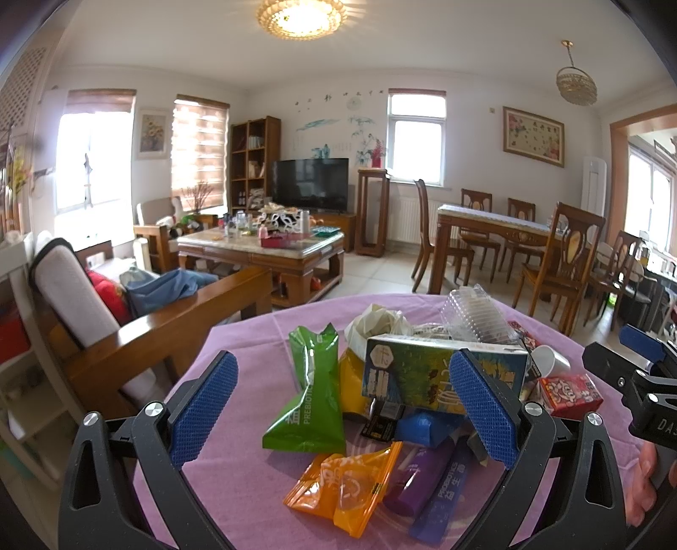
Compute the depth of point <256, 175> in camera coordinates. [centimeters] 375.8 cm
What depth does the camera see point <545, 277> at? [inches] 56.4 in
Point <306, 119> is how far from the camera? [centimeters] 340.1 cm
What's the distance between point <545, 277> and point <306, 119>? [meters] 3.706 m
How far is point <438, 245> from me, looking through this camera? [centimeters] 188.8 cm
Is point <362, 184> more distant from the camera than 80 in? yes
